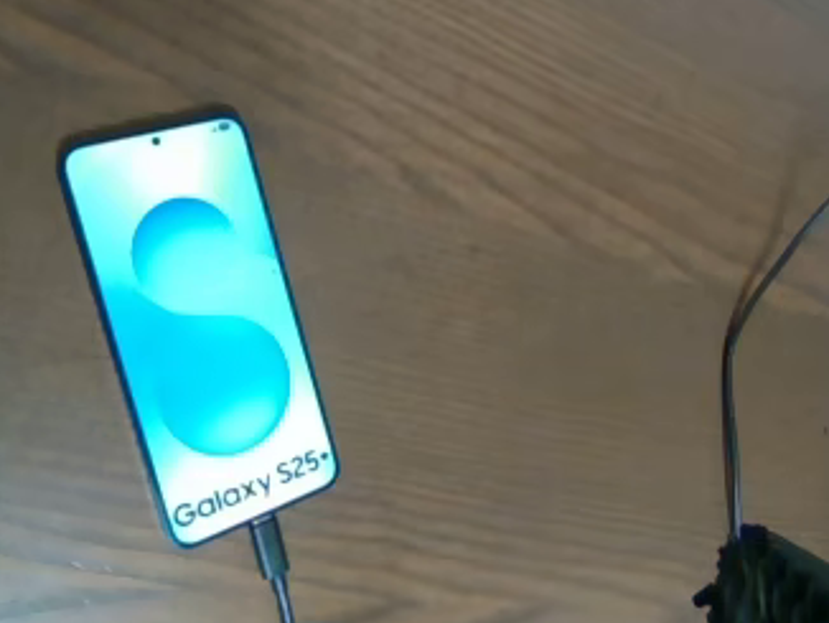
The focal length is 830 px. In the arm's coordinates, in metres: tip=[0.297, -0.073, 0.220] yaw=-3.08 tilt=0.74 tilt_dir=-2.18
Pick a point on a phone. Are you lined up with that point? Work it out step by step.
Phone: pixel (199, 326)
Where the gripper would land if lowered straight down: (22, 433)
Error right in the picture ≈ 0.061 m
Error up in the picture ≈ 0.039 m
Picture right, in the arm's axes = (cos(yaw), sin(yaw)) = (cos(-3.08), sin(-3.08)) = (-0.998, -0.062)
Picture up, in the arm's axes = (-sin(yaw), cos(yaw)) = (0.062, -0.998)
Move = error right · picture right + error up · picture up = 0.061 · (-0.998, -0.062) + 0.039 · (0.062, -0.998) = (-0.058, -0.043) m
Goal = tip + move = (0.297, -0.073) + (-0.058, -0.043) = (0.239, -0.116) m
Distance to move = √((-0.058)² + (-0.043)²) = 0.072 m
Lined up (within 0.02 m)? 0.072 ≥ 0.02, so no
